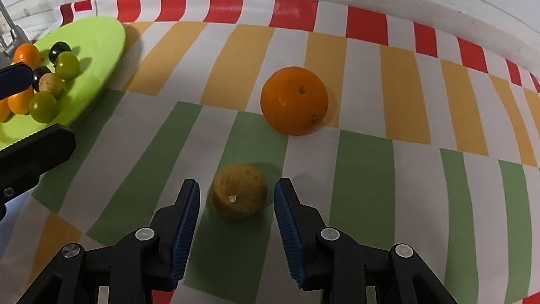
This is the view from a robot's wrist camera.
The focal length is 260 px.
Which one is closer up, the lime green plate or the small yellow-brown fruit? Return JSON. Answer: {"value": "small yellow-brown fruit"}
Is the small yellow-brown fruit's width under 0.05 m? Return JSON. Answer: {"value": true}
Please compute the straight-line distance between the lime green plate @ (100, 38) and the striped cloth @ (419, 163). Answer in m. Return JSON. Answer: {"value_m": 0.313}
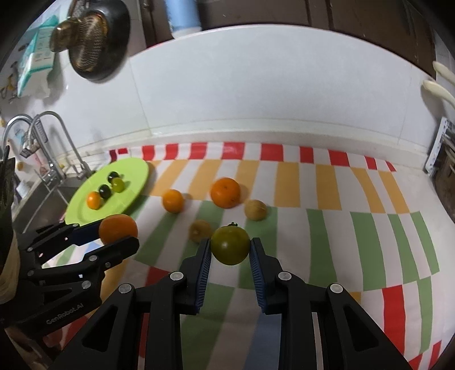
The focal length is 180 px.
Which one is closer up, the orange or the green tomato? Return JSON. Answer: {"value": "green tomato"}
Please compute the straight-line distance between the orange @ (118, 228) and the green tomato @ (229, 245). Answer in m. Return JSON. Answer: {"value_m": 0.103}
